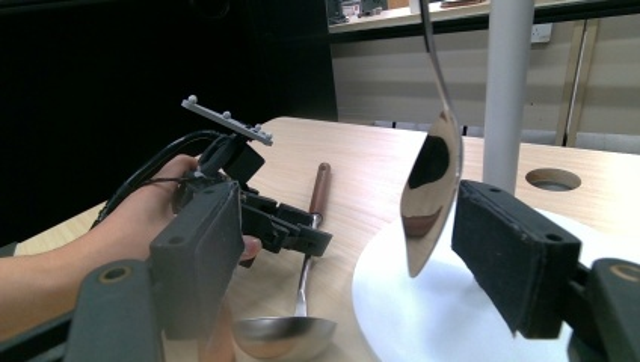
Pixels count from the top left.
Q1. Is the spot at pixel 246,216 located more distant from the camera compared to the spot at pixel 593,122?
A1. No.

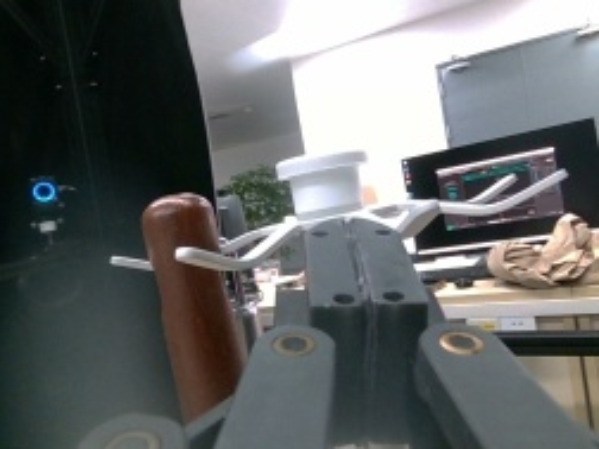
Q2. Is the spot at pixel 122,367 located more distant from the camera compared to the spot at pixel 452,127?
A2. No.

